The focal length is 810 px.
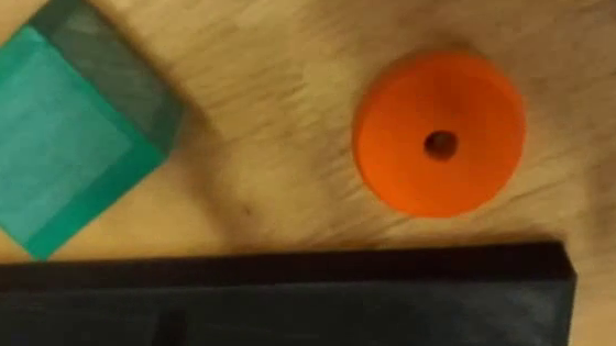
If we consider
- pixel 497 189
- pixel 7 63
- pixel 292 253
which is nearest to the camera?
pixel 7 63

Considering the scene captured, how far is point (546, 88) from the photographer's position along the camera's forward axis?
17.5cm

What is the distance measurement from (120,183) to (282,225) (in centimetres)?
4.8

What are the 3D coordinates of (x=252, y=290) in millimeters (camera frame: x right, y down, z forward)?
(-13, 27, 184)

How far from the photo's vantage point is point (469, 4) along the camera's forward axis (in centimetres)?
16.7

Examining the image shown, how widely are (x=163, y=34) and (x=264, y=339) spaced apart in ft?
0.244

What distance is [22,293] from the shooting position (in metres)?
0.189

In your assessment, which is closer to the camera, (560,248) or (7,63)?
(7,63)

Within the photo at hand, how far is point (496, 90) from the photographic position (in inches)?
6.44

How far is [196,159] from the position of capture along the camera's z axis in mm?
185

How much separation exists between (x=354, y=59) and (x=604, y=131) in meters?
0.056

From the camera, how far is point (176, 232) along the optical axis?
0.194 metres

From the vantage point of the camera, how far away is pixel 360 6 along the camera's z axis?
16.8 cm

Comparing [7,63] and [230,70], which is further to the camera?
[230,70]

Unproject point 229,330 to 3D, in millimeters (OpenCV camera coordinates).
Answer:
(-19, 38, 189)

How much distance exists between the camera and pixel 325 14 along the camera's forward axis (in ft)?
0.555

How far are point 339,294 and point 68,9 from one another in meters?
0.084

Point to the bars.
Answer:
(378, 320)

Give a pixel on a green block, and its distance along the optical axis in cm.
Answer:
(48, 127), 15.2 cm
